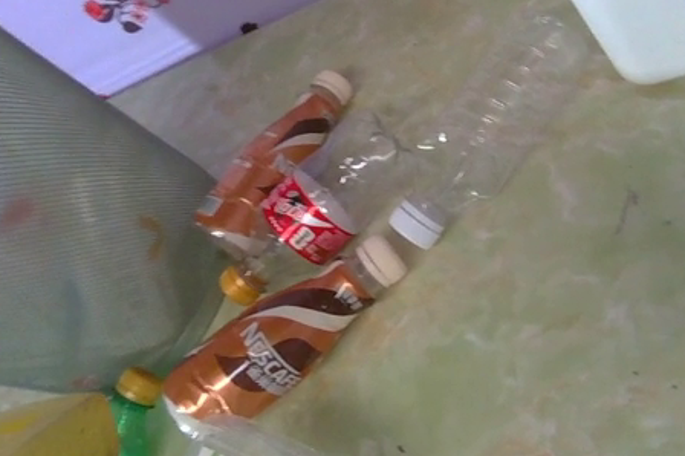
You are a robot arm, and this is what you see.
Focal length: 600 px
Input: If the brown bottle at x=265, y=349 tows the green bottle at x=136, y=394 behind it, which way is the pair heading in the image, left or right? Format: JSON
Output: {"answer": "right"}
Input: Sweeping your eyes across this photo in one direction, from which side, right or left, should you start so that the brown bottle at x=265, y=349 is seen before the green bottle at x=136, y=394? Format: JSON
Output: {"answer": "right"}
